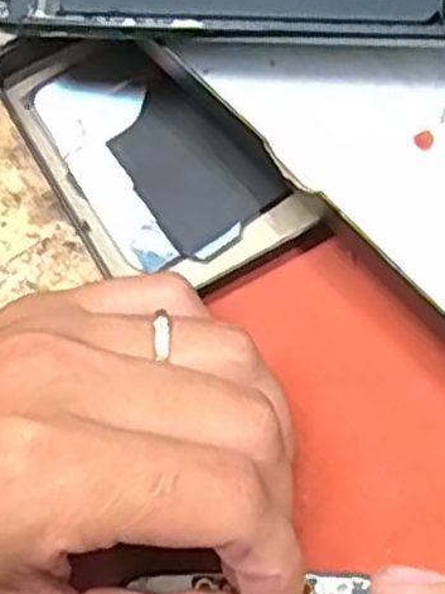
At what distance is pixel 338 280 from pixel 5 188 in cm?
10.8

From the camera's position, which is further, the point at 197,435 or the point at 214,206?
the point at 214,206

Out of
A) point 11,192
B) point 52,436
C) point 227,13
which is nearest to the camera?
point 52,436

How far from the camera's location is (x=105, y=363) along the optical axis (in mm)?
201

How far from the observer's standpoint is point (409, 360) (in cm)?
25.8

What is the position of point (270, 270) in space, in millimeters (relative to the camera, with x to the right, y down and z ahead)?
(14, -8, 263)

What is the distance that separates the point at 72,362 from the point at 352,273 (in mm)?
101

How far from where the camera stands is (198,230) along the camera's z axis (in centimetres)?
26.9

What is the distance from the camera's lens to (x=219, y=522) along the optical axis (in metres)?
0.19

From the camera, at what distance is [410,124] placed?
264 mm

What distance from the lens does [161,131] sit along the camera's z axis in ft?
0.91

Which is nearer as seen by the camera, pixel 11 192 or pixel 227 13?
pixel 227 13

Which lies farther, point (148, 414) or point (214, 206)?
point (214, 206)

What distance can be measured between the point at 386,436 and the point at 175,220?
0.294ft

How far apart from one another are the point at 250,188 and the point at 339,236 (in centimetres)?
3.1

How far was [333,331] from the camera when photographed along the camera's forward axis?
260mm

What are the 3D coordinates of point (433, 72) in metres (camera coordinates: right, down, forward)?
(0.063, -0.067, 0.268)

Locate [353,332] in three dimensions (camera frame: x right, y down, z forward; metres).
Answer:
(0.038, 0.010, 0.260)

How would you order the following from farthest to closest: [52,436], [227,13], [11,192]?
[11,192], [227,13], [52,436]

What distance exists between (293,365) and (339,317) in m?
0.02

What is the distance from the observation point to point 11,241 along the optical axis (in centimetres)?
27.7

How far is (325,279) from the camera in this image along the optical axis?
0.26m

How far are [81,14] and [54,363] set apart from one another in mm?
110
